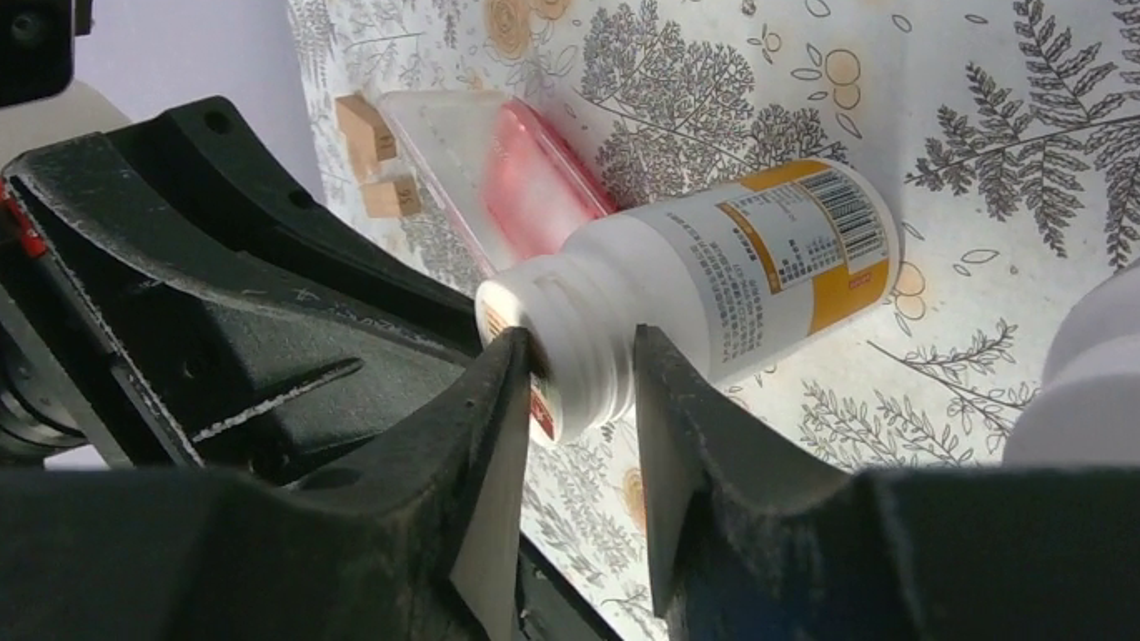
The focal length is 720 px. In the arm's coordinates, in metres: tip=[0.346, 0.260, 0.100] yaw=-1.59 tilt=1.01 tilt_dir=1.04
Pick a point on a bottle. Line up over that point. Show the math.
Bottle: at (739, 265)
Going straight down, the gripper lands at: (585, 337)
Gap right in the image ≈ 0.005 m
Gap up in the image ≈ 0.007 m
Image right, in the arm's axes = (cos(yaw), sin(yaw)) = (cos(-1.59), sin(-1.59)) = (-0.019, -1.000)
Image up, in the arm's axes = (-sin(yaw), cos(yaw)) = (1.000, -0.019)
Move = gap right * image right + gap up * image up = 0.005 * (-0.019, -1.000) + 0.007 * (1.000, -0.019) = (0.007, -0.005) m
Target = tip + move = (0.346, 0.260) + (0.007, -0.005) = (0.353, 0.255) m
Length of the move = sqrt(0.007^2 + (-0.005)^2) = 0.009 m
Lined up to begin with (within 0.02 m)? 0.009 < 0.02, so yes
